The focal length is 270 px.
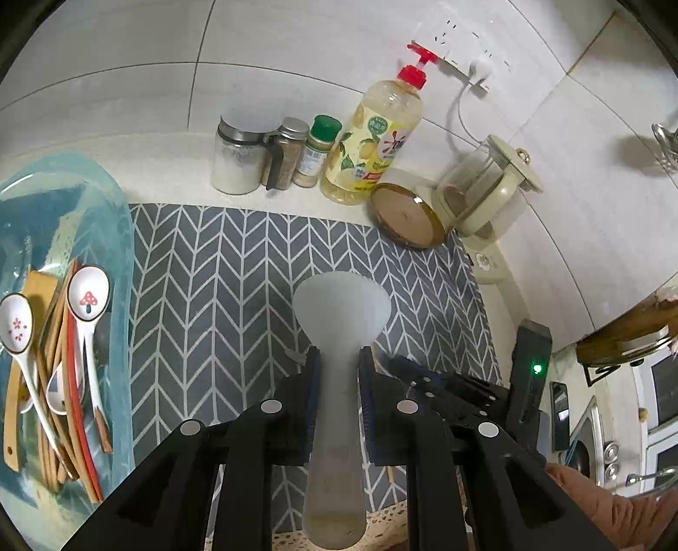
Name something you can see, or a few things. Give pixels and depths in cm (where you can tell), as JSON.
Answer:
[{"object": "blue tray", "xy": [120, 237], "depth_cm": 13.6}, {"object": "herringbone mat", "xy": [237, 272], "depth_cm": 27.6}, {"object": "translucent rice paddle", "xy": [340, 315]}]

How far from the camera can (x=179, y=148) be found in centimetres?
32.2

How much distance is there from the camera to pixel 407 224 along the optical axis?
1.452 ft

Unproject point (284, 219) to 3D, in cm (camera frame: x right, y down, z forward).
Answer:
(-7.1, -7.3, 33.8)

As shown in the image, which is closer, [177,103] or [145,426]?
[145,426]

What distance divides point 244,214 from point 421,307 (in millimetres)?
268

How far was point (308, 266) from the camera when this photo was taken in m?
0.32

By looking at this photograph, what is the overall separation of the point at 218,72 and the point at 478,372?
563 mm

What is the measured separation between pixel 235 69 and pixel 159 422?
415 millimetres

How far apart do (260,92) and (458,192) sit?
398mm

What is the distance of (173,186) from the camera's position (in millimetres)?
304

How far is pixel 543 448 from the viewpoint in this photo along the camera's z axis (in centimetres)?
11.4

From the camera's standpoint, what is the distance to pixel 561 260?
1.212 feet

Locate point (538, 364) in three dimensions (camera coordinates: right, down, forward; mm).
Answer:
(134, 58, 134)

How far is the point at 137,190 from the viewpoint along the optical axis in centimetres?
27.4

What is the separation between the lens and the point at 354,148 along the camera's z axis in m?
0.33

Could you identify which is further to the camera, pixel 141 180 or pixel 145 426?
pixel 141 180

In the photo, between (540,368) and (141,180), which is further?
(141,180)
